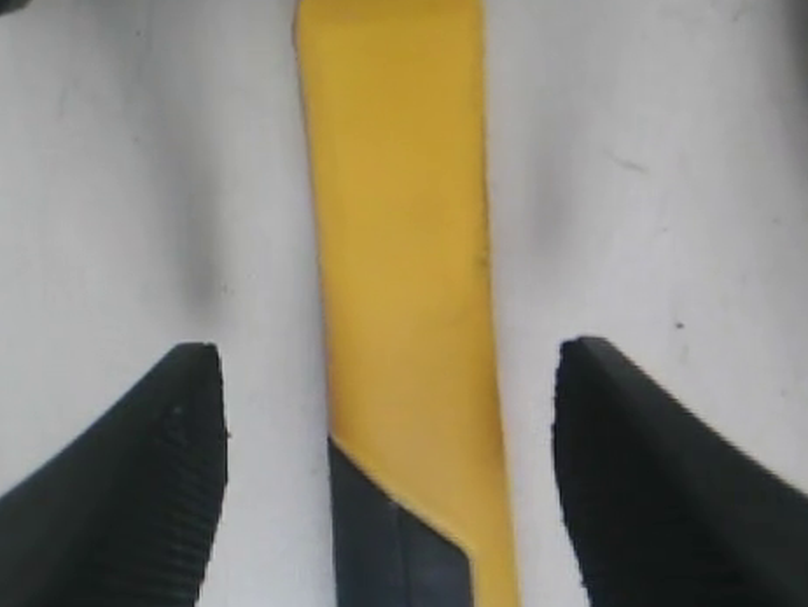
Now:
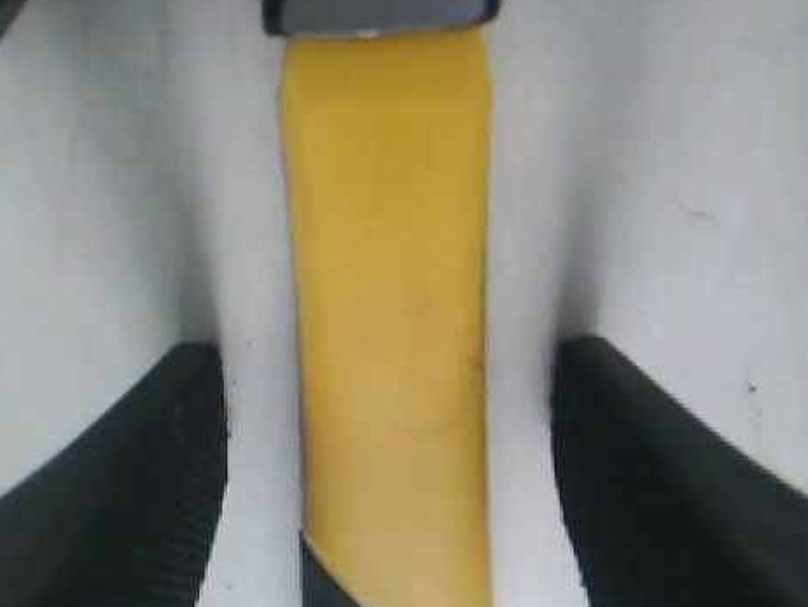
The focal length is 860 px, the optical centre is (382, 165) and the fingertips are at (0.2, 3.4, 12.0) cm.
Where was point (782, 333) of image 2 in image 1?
[704, 274]
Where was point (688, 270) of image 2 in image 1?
[623, 216]
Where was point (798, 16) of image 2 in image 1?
out of view
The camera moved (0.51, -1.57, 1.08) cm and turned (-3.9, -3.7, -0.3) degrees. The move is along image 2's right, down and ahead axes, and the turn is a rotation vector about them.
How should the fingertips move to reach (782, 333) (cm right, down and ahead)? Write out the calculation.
In image 1: (704, 274)
Lens distortion: small
With the camera's turn undone = (704, 274) rotated by (3.9, 3.7, 0.3) degrees = (766, 219)
Shift in y = 219 - 333 = -114 px
Pixels from centre = 219 - 165 = 54 px
Depth = (focal length · move down - pixels from centre · move ahead) / shift = (860 · (-1.57) - 54 · 1.08) / (-114) = (-1350.2 - 58.32) / (-114) = -1408.52 / (-114) = 12.4 cm
Right of the camera = (x - centre x) · depth / focal length = (782 - 382) · 12.4 / 860 = 5.8 cm
Down from the camera = (y - centre y) · depth / focal length = (333 - 165) · 12.4 / 860 = 2.4 cm
From the fingertips = (right, down, depth) - fingertips = (5.8, 2.4, 12.4) - (0.2, 3.4, 12.0) = (5.6, -1.0, 0.4) cm
Between the fingers? no
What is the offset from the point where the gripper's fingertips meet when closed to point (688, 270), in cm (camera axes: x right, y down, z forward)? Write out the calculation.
In image 1: (623, 216)
Lens distortion: small
With the camera's turn undone = (623, 216) rotated by (3.9, 3.7, 0.3) degrees = (683, 159)
Shift in y = 159 - 270 = -111 px
Pixels from centre = 159 - 165 = -6 px
Depth = (focal length · move down - pixels from centre · move ahead) / shift = (860 · (-1.57) - (-6) · 1.08) / (-111) = (-1350.2 - (-6.48)) / (-111) = -1343.72 / (-111) = 12.1 cm
Right of the camera = (x - centre x) · depth / focal length = (688 - 382) · 12.1 / 860 = 4.3 cm
Down from the camera = (y - centre y) · depth / focal length = (270 - 165) · 12.1 / 860 = 1.5 cm
From the fingertips = (right, down, depth) - fingertips = (4.3, 1.5, 12.1) - (0.2, 3.4, 12.0) = (4.1, -1.9, 0.1) cm
Between the fingers? no
